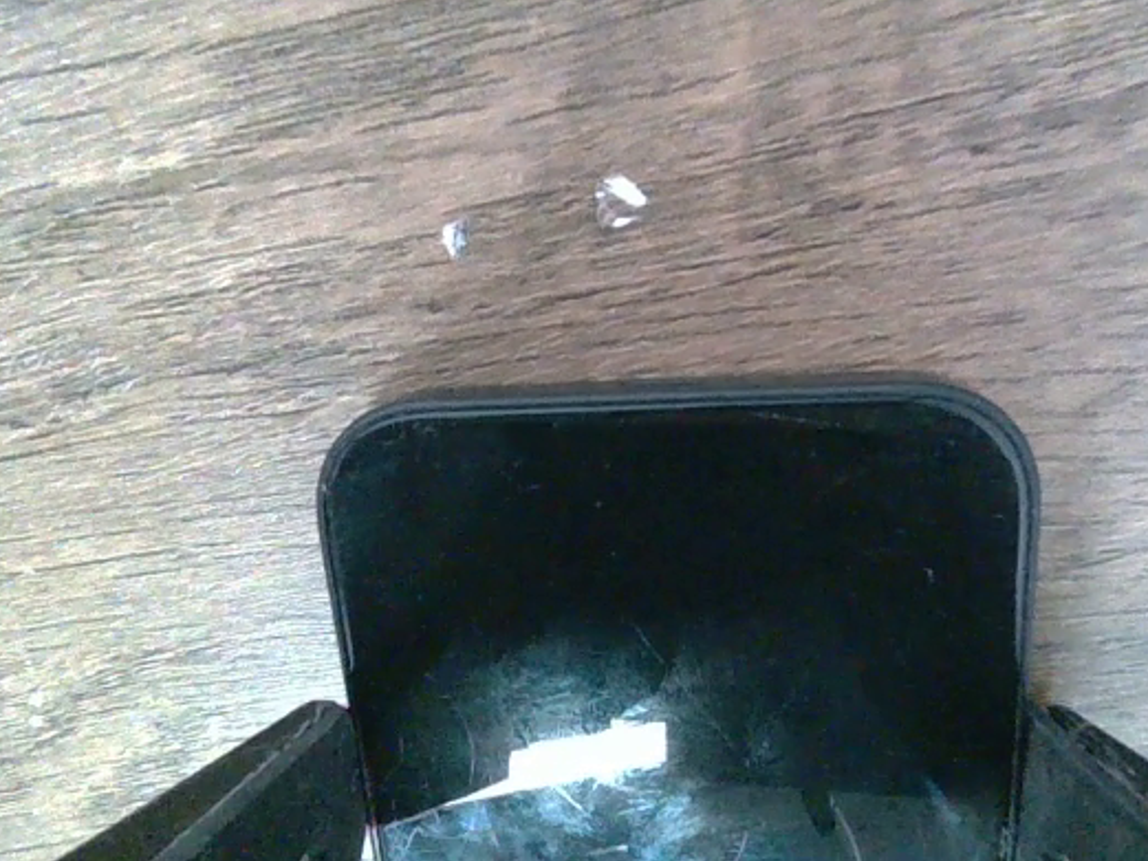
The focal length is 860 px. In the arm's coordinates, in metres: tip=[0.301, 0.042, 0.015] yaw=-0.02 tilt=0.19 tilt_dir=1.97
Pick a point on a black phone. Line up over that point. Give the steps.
Black phone: pixel (677, 624)
Where the gripper would land: (686, 757)
Error right in the picture ≈ -0.001 m
Error up in the picture ≈ 0.018 m
Picture right, in the arm's axes = (cos(yaw), sin(yaw)) = (cos(-0.02), sin(-0.02)) = (1.000, -0.020)
Picture up, in the arm's axes = (-sin(yaw), cos(yaw)) = (0.020, 1.000)
Move = error right · picture right + error up · picture up = -0.001 · (1.000, -0.020) + 0.018 · (0.020, 1.000) = (-0.001, 0.018) m
Goal = tip + move = (0.301, 0.042) + (-0.001, 0.018) = (0.300, 0.060) m
Length of the move = √((-0.001)² + 0.018²) = 0.018 m
Lined up to begin with (within 0.02 m)? 0.018 < 0.02, so yes
